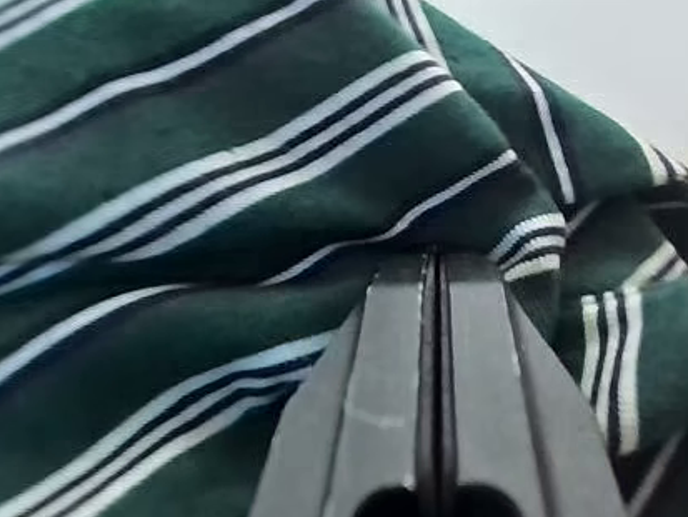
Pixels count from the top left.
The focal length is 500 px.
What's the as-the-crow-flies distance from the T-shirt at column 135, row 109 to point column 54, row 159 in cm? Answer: 1.4 centimeters.
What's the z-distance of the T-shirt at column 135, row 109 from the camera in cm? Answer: 9.0 centimeters.
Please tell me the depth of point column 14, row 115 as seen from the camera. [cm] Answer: 8.8 centimeters.
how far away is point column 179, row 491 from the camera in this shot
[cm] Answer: 7.8 centimeters.
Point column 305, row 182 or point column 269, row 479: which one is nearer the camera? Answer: Point column 269, row 479.
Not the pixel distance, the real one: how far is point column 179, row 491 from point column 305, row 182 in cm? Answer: 5.0 centimeters.
